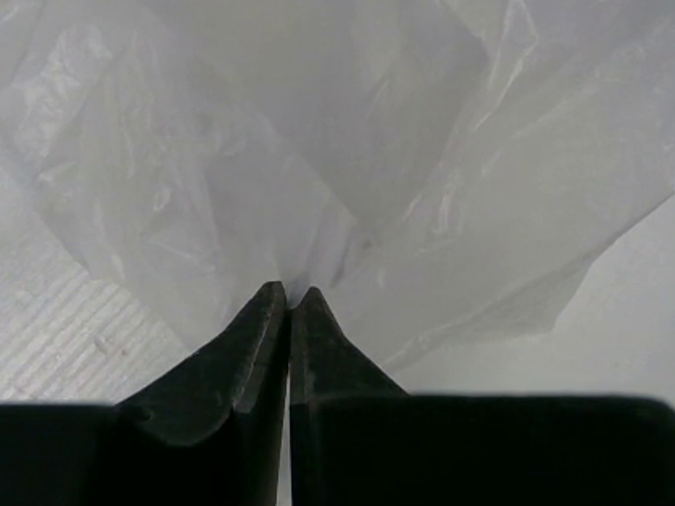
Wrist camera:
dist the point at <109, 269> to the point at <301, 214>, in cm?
7
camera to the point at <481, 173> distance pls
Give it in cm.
24
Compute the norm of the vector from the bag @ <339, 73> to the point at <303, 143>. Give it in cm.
3
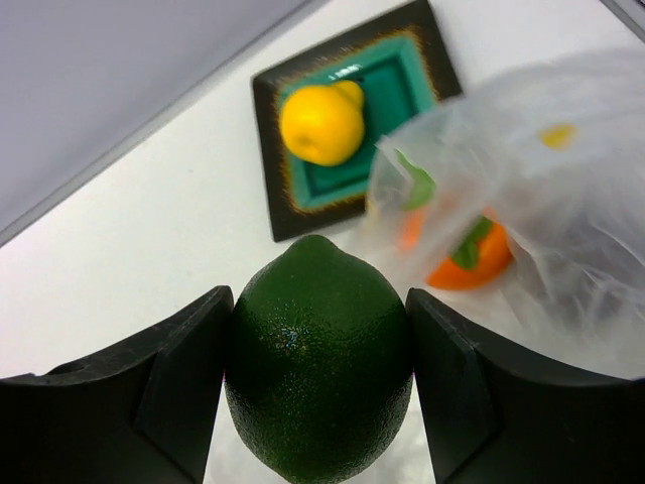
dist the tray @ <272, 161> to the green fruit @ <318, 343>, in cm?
32
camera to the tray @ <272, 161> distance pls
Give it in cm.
41
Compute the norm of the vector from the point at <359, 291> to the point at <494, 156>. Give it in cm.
10
